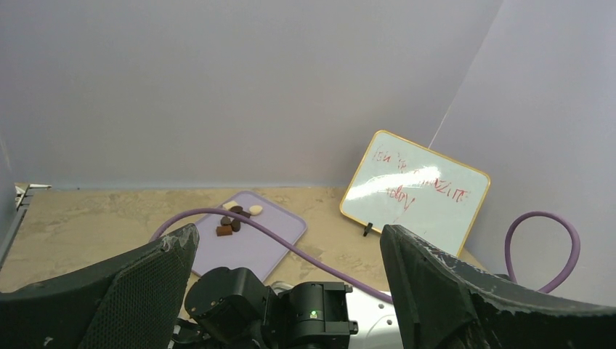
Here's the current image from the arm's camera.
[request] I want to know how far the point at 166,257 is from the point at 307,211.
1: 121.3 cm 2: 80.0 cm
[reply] 2: 80.0 cm
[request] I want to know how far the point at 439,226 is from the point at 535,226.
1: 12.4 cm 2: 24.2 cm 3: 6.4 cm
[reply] 2: 24.2 cm
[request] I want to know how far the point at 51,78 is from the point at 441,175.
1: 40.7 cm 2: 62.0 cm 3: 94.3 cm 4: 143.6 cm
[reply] 3: 94.3 cm
